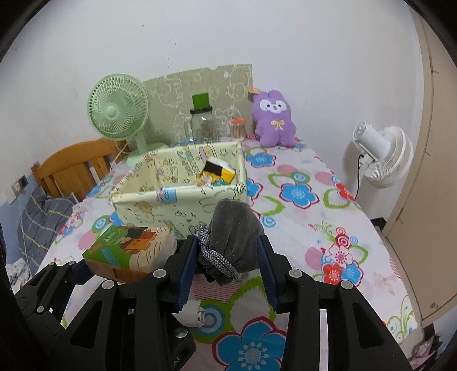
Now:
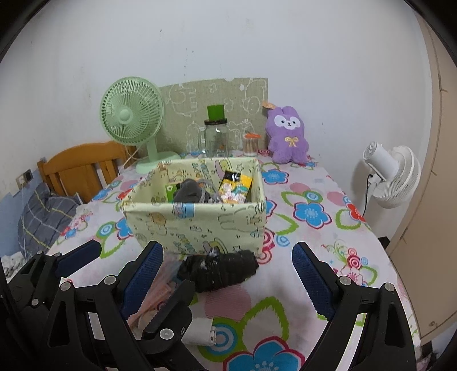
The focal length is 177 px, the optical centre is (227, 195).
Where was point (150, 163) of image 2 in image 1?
[140, 156]
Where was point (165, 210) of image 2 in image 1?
[149, 198]
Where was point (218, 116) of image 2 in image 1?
[203, 104]
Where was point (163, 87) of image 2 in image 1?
[148, 81]
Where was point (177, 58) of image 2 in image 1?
[160, 51]
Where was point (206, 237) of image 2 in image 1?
[191, 221]
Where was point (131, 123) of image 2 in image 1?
[118, 119]
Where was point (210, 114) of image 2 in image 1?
[195, 103]
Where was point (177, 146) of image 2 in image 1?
[165, 137]
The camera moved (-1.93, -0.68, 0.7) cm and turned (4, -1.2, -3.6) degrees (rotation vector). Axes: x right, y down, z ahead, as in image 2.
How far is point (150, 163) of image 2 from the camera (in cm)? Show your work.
In image 1: (140, 156)
Lens distortion: too large to triangulate
Estimated depth ≈ 56.4 cm
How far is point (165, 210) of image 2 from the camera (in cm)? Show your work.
In image 1: (149, 198)
Lens distortion: too large to triangulate
Estimated depth ≈ 20.2 cm
